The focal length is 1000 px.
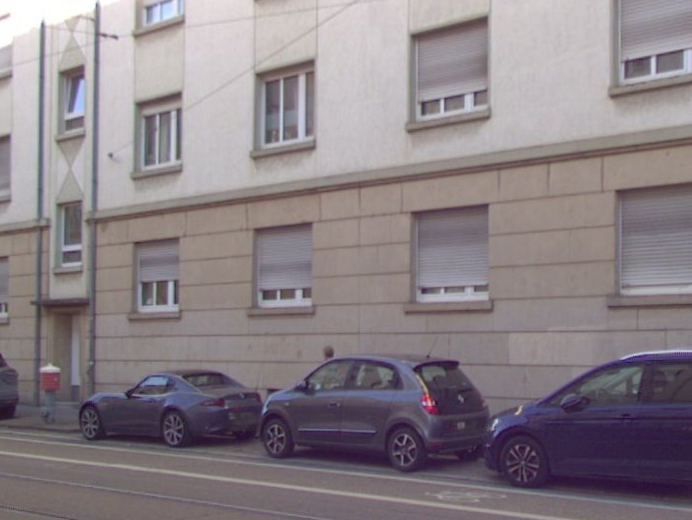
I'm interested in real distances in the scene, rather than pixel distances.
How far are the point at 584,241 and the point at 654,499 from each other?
5.84 m

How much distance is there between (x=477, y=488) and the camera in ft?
38.6

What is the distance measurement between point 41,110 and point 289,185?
954 centimetres

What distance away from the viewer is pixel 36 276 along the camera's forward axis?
2637 centimetres

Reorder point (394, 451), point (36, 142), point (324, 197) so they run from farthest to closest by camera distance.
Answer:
point (36, 142) → point (324, 197) → point (394, 451)

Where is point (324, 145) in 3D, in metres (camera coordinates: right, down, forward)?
(-0.41, -2.18, 19.88)

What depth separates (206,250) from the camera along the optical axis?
22.0 meters

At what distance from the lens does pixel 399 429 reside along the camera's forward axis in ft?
44.4

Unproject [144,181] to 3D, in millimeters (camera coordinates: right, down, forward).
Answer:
(-4653, -1755, 23660)

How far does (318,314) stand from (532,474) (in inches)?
334

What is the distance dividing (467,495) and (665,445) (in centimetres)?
223

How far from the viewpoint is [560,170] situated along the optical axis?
16.2 meters

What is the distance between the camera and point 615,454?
432 inches

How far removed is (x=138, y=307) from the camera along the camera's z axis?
23804 millimetres

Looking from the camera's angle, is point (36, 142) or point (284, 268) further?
point (36, 142)

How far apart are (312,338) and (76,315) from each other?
8.27m

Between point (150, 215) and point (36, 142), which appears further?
point (36, 142)

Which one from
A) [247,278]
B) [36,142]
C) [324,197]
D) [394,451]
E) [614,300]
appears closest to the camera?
[394,451]

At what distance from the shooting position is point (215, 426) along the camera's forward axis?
16.2m

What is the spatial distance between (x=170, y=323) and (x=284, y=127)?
5109mm

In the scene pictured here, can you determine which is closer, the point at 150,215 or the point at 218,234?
the point at 218,234

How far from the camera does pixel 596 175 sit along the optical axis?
1579 centimetres

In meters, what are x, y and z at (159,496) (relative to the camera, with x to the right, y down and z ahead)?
(-1.96, 2.42, 10.51)
